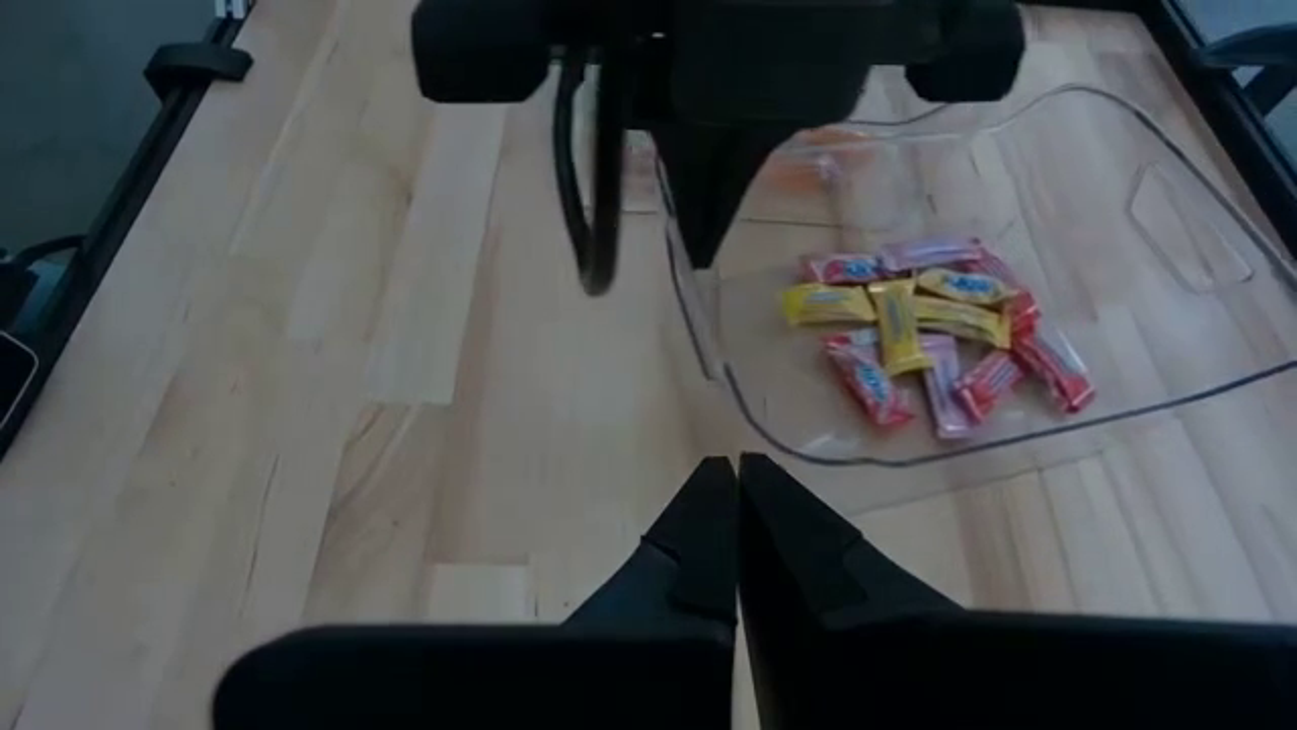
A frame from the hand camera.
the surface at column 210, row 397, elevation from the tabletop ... 0mm.
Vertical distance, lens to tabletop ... 299mm.
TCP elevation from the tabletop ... 197mm.
